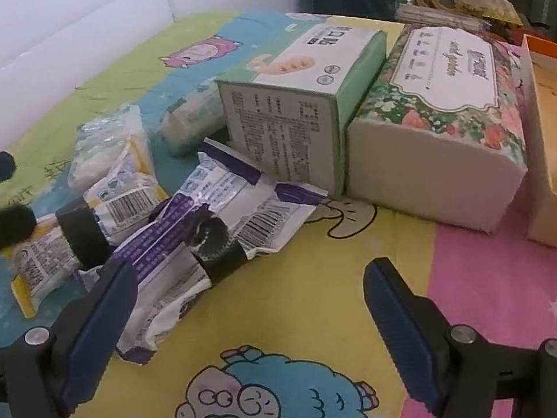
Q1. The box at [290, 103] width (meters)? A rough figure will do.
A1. 0.07 m

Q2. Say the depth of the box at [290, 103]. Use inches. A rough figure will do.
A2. 6 in

